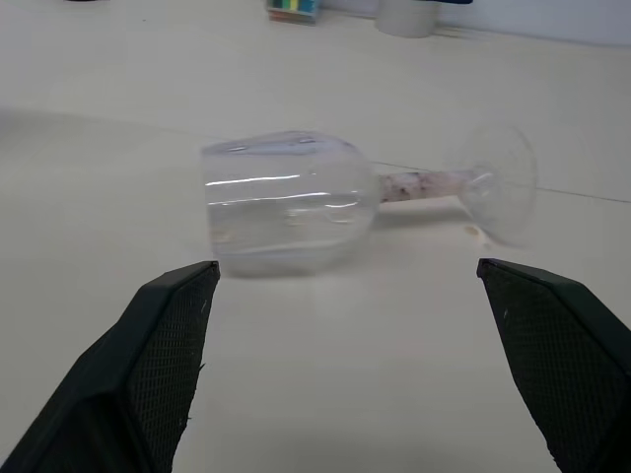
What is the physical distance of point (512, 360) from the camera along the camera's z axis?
8.8cm

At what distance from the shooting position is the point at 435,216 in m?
0.26

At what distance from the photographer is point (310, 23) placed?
526mm

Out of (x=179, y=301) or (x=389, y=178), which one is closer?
(x=179, y=301)

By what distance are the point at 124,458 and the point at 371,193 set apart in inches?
7.25

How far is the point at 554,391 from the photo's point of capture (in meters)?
0.07

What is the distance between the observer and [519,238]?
0.25 m

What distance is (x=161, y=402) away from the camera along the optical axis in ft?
0.22

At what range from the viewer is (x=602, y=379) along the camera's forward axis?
0.06 metres

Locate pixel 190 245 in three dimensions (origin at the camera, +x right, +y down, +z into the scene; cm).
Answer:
(-6.6, 0.5, 21.4)

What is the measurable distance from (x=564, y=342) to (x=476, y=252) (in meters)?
0.18

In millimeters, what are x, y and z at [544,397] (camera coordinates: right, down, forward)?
(46, 32, 75)

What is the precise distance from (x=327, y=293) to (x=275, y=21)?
45.4 cm

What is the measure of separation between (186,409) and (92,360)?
0.079ft

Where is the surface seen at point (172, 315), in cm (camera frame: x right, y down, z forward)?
(-2.6, 1.5, 7.2)

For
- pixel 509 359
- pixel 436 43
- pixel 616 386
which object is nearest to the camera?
pixel 616 386

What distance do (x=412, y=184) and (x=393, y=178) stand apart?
0.039ft

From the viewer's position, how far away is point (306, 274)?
0.21m

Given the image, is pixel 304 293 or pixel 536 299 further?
pixel 304 293

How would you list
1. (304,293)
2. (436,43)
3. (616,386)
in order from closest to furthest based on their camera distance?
1. (616,386)
2. (304,293)
3. (436,43)

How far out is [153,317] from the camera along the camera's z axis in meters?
0.07

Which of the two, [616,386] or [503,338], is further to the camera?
[503,338]
